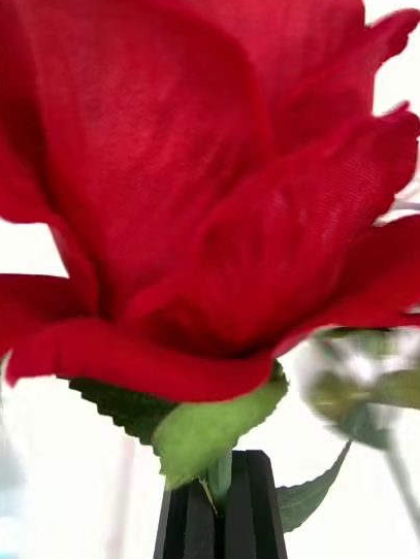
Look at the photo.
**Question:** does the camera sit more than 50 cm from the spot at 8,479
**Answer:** Nope

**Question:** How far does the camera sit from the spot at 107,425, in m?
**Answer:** 0.288 m

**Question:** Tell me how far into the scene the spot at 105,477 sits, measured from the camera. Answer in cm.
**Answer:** 28.5 cm

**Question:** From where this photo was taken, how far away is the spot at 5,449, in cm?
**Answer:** 28.2 cm

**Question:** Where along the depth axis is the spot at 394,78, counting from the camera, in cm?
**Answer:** 33.2 cm

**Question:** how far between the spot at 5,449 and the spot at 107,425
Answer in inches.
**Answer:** 2.8 in

